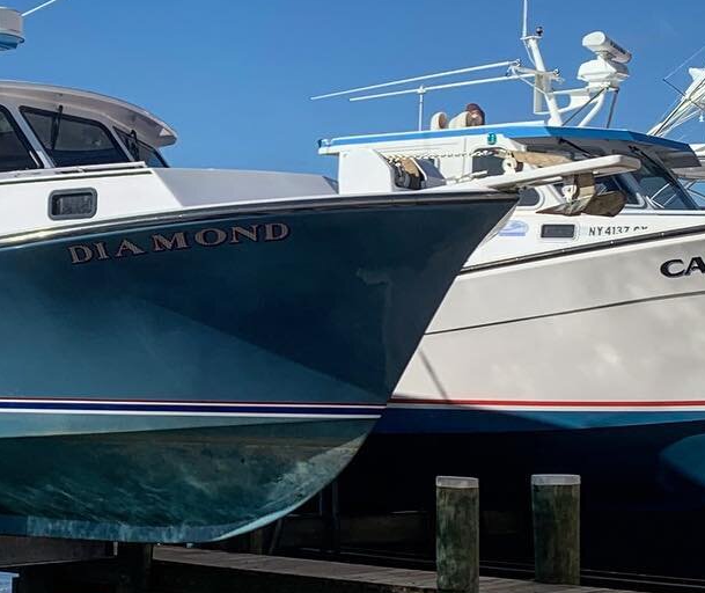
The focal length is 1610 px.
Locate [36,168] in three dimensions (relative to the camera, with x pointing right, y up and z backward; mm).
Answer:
(-1863, 760, -9392)

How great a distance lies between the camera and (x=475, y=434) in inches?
487

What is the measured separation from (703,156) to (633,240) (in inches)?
277

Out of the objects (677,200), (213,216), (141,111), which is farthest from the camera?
(677,200)

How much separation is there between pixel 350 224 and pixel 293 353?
0.78 meters

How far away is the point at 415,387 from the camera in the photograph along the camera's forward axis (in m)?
12.4

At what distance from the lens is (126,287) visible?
28.2 feet

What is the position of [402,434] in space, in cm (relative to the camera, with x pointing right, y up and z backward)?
(38, -108, -1265)

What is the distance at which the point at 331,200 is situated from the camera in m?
8.55

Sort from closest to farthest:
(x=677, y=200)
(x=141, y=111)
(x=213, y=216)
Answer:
(x=213, y=216), (x=141, y=111), (x=677, y=200)

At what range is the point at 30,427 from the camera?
8.85 m

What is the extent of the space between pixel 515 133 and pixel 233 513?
5.62 m

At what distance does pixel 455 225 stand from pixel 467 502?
1571 millimetres

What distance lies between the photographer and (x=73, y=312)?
342 inches

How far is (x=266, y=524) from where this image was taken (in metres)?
9.20

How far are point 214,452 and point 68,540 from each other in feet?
6.93

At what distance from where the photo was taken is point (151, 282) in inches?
338

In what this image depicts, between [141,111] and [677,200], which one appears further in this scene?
[677,200]

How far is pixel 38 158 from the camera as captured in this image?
9426 mm

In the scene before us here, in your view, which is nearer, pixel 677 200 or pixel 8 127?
pixel 8 127

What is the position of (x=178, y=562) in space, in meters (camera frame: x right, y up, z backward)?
(-1.13, -1.74, -10.41)

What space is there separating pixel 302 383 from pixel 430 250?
1010mm
